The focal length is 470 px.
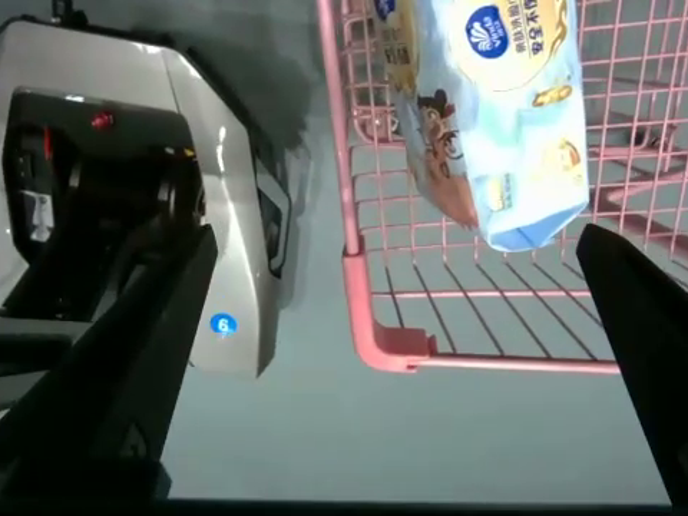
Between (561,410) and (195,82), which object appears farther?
(561,410)

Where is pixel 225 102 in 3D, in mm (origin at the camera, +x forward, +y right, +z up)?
(702, -175, 231)

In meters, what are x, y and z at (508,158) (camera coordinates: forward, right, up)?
(0.241, 0.086, 0.052)

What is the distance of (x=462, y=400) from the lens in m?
1.191

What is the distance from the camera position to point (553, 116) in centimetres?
23.8

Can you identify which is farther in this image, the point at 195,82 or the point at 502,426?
the point at 502,426

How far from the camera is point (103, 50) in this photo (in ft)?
2.182

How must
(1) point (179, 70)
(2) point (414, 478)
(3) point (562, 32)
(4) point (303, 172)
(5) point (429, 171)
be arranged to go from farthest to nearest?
(2) point (414, 478) > (4) point (303, 172) > (1) point (179, 70) > (5) point (429, 171) > (3) point (562, 32)

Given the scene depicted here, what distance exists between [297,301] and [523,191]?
87.0 cm

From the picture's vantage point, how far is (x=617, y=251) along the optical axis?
0.110 m

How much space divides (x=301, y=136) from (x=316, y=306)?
0.390 meters

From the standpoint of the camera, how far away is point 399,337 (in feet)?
0.965

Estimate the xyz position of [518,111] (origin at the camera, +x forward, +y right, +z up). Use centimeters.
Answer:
(23.2, 8.8, 7.4)

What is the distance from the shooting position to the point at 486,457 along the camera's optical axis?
4.284 ft

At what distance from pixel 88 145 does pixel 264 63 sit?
1.074 ft

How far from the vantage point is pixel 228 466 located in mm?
1420

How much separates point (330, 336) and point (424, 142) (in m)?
0.891

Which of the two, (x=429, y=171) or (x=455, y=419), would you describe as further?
(x=455, y=419)

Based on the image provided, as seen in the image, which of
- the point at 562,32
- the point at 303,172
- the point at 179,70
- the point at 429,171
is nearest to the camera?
the point at 562,32

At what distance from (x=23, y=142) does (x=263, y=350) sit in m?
0.524

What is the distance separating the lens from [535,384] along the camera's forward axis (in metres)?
1.136

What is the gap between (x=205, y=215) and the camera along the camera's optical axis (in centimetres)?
76.2

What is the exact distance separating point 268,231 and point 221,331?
215 millimetres
